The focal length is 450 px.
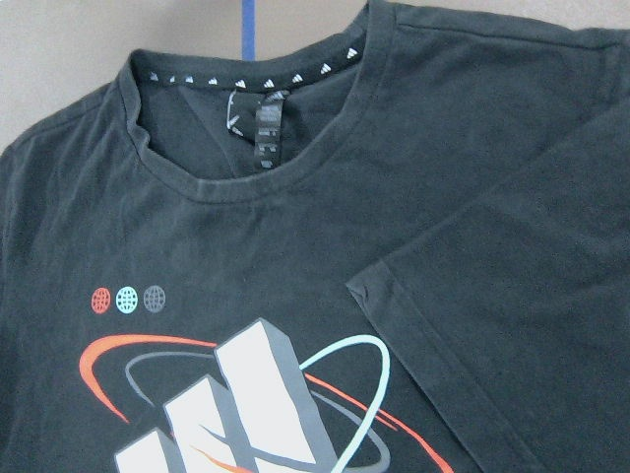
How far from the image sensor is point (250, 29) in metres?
0.32

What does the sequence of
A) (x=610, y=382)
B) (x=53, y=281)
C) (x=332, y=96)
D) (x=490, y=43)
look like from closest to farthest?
(x=610, y=382)
(x=490, y=43)
(x=332, y=96)
(x=53, y=281)

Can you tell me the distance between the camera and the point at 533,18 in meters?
0.26

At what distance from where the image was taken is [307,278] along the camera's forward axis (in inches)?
10.64

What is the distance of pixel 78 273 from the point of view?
331mm

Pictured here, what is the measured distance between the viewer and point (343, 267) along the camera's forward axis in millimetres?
264

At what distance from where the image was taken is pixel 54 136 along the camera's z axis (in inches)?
14.18

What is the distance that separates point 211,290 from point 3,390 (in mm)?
180

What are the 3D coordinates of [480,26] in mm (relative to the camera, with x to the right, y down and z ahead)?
(94, -119, 260)

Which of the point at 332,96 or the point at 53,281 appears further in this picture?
the point at 53,281

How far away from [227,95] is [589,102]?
21.5cm

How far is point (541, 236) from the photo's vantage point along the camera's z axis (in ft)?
0.74

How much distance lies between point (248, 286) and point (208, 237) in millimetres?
44

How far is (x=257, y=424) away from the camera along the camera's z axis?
269 mm

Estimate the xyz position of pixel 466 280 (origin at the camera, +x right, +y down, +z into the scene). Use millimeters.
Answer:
(78, 24, 238)

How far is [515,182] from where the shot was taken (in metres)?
0.24

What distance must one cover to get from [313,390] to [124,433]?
135 mm

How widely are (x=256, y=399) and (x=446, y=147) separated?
0.18 m

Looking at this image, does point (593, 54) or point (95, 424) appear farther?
point (95, 424)

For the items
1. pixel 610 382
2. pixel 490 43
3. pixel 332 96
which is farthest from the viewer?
pixel 332 96

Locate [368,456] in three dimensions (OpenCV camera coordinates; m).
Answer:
(0.028, 0.119, 0.244)

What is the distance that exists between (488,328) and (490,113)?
0.384 ft

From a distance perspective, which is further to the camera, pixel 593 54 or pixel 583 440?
pixel 593 54
